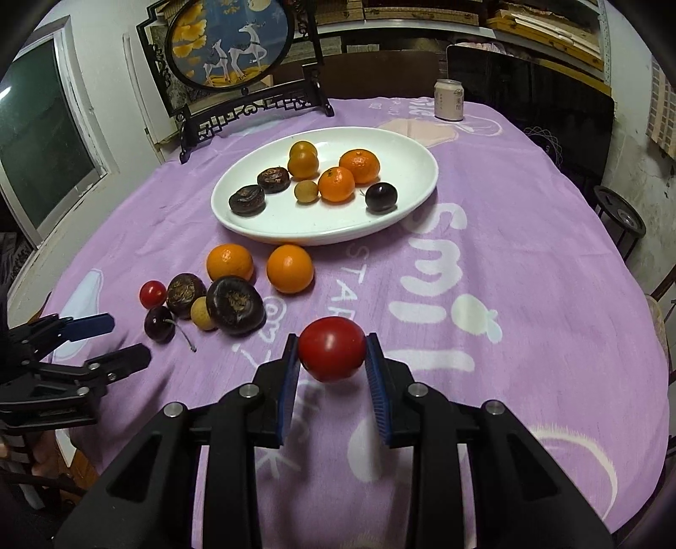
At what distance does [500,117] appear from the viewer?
0.437 m

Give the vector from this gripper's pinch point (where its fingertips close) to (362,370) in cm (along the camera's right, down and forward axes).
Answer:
(1.6, 2.2, 2.3)

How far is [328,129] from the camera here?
0.348m

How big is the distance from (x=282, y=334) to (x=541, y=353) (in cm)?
18.4

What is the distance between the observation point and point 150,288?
19.6 cm

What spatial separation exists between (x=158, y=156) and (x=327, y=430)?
1682 millimetres

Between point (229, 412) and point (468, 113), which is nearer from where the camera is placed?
point (229, 412)

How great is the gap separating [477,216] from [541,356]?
0.148 m

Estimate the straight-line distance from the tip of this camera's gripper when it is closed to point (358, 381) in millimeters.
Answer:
36

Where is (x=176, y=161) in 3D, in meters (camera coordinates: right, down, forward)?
(-0.408, -0.295, 0.530)

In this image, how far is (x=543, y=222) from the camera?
203 millimetres

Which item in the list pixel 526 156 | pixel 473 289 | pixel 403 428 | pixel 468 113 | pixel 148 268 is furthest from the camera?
pixel 468 113

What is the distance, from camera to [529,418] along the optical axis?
104 mm

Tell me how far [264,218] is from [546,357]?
281mm

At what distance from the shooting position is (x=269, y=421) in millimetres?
65

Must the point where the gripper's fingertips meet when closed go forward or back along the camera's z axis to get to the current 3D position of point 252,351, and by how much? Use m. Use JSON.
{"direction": "forward", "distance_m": 0.042}

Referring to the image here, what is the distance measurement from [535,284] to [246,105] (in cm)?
67.5

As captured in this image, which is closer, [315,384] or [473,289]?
[315,384]

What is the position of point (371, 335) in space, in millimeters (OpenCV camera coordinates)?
(17, 27, 115)

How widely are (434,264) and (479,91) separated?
10.223 ft

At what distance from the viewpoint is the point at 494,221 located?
216 millimetres

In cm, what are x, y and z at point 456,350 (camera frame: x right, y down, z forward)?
(7.7, 4.7, 14.6)

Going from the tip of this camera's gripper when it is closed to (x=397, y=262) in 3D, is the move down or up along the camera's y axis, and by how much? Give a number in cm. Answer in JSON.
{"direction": "up", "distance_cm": 4.7}

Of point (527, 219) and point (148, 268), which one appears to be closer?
point (527, 219)

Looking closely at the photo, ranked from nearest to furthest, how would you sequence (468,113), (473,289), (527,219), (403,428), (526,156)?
1. (403,428)
2. (473,289)
3. (527,219)
4. (526,156)
5. (468,113)

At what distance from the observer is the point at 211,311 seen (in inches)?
6.49

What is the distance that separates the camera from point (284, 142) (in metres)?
0.345
